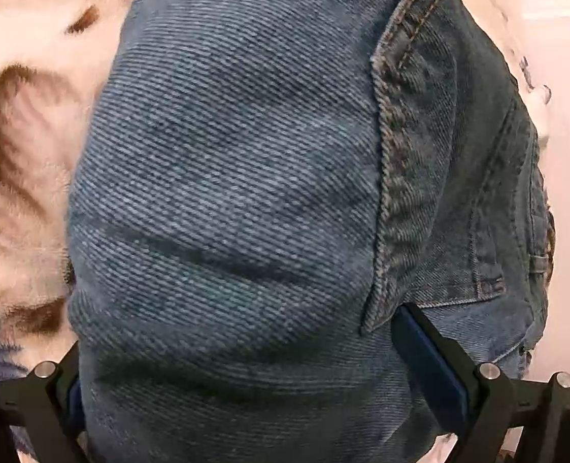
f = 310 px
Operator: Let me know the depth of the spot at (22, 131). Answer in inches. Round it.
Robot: 4 in
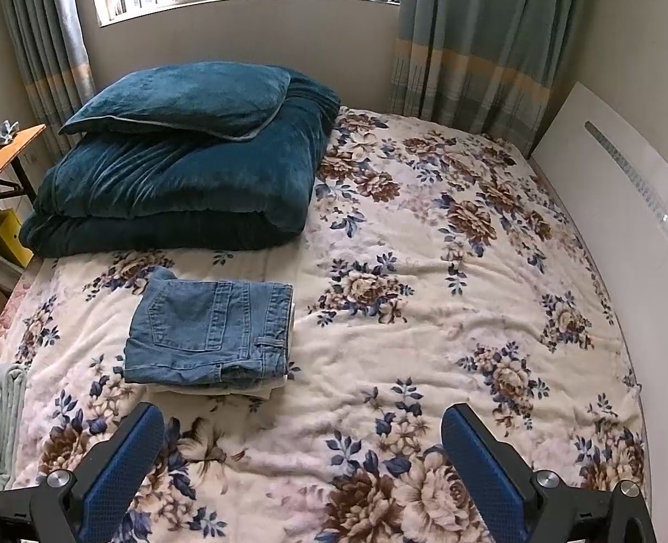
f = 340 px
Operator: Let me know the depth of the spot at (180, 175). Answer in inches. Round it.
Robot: 26 in
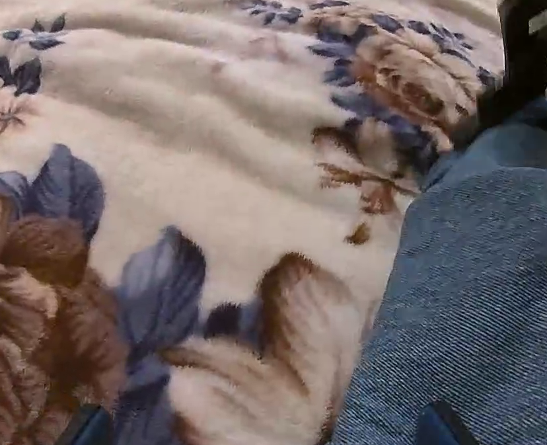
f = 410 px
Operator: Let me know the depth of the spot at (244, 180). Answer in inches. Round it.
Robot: 8 in
